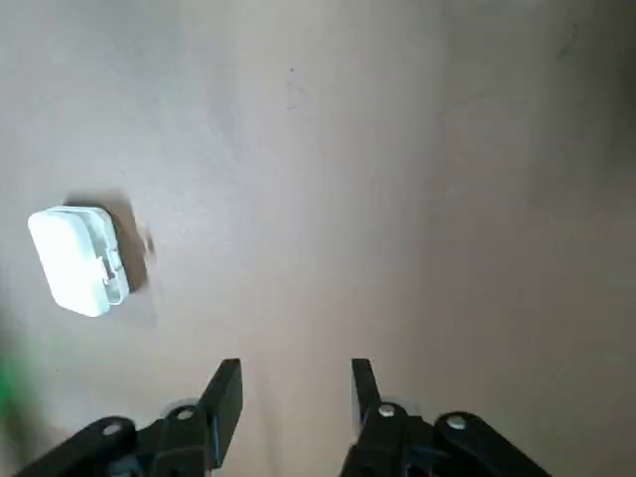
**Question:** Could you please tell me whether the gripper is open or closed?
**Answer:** It's open.

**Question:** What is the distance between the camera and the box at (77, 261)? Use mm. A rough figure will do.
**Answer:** 377

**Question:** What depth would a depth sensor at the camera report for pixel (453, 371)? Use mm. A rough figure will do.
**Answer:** 380

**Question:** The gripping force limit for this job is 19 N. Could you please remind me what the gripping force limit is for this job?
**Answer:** The gripping force limit for this job is 19 N.

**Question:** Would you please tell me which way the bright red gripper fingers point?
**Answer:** The fingers are black, not red; they point up into the view.

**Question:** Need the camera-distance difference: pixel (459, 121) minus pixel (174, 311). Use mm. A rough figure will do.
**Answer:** -142

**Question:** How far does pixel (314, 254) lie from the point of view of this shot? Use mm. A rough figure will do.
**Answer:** 364

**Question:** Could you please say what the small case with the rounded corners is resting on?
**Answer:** A plain, greyish-beige surface.

